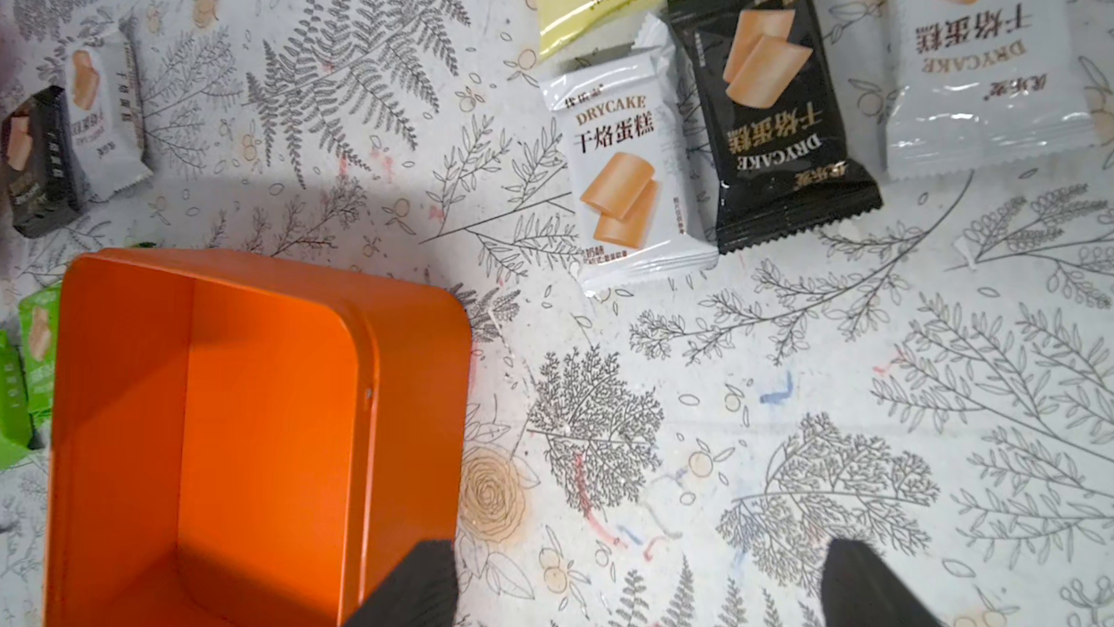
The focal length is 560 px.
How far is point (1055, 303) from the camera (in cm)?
17.2
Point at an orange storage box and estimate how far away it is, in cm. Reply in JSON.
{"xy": [262, 411], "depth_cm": 28.7}
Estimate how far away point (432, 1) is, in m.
0.253
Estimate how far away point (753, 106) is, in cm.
18.7
